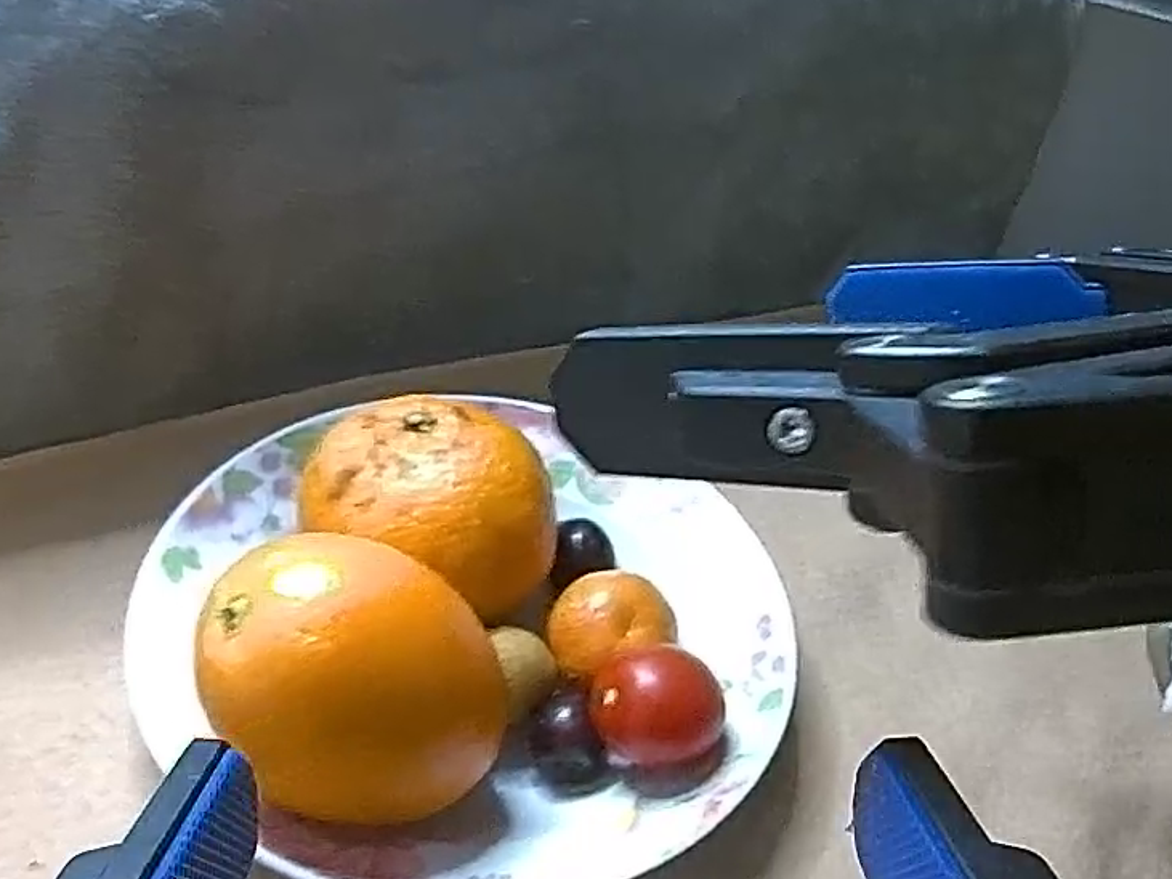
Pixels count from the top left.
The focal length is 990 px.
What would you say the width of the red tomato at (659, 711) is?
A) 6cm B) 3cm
B

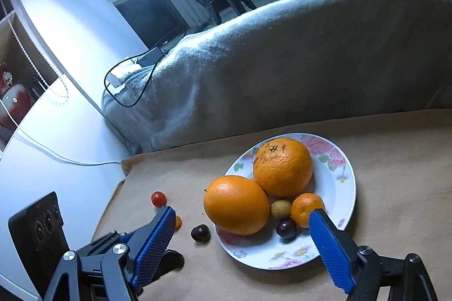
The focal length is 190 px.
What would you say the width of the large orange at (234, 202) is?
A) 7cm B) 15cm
A

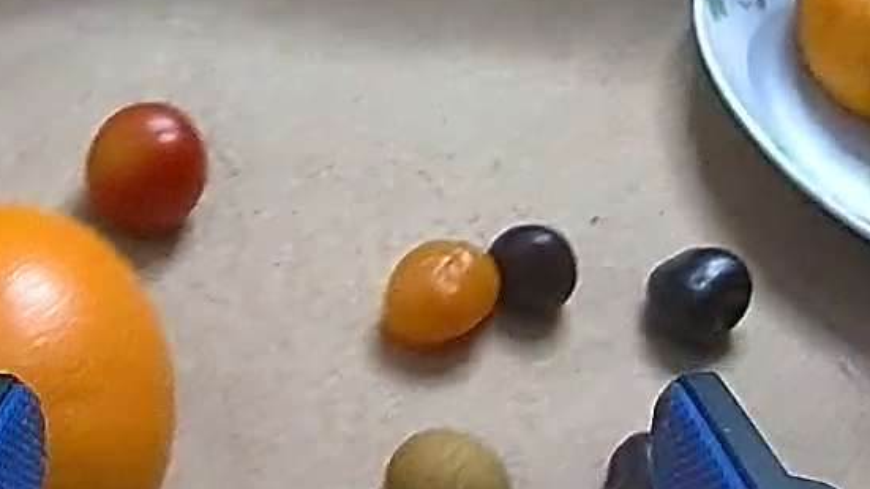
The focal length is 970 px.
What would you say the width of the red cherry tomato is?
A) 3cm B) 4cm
A

